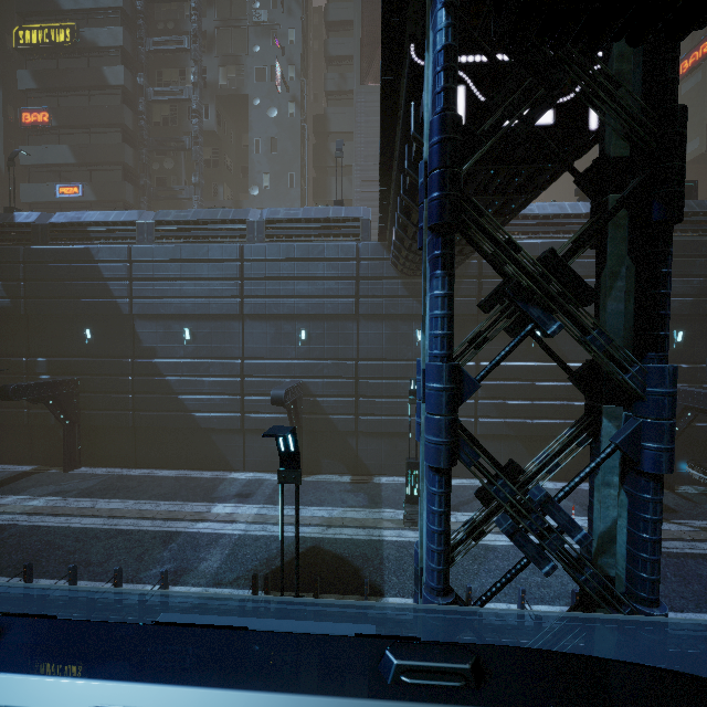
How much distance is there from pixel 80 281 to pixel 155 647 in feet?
73.7

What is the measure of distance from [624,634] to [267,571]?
910cm

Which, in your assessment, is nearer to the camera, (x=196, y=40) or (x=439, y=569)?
(x=439, y=569)

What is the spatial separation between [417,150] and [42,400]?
20.2 meters

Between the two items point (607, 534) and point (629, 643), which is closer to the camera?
point (629, 643)

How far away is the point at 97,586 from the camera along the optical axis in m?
10.0

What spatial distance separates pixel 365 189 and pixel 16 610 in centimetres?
2936

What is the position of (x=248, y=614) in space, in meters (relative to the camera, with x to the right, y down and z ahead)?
(-2.68, 6.64, 8.98)

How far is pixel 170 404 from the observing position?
1869 centimetres

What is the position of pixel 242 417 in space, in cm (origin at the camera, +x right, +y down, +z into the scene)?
(-585, 335, 1864)

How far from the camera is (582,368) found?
536 centimetres

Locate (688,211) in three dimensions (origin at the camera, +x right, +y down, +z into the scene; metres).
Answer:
(16.30, -6.90, 17.19)

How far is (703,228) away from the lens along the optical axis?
56.1ft

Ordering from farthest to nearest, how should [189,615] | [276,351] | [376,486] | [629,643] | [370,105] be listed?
[370,105] > [276,351] > [376,486] > [629,643] > [189,615]

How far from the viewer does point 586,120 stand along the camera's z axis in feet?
18.4

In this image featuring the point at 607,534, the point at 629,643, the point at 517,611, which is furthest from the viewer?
the point at 517,611

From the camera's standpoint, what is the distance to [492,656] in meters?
1.94

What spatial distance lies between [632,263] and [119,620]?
11.9 meters

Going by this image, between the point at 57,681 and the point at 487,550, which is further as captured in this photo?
the point at 487,550

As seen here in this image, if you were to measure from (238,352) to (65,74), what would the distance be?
29.7 m

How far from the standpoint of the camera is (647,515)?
171 inches

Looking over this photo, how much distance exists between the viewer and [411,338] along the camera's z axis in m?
18.0

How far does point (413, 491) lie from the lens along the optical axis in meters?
13.5
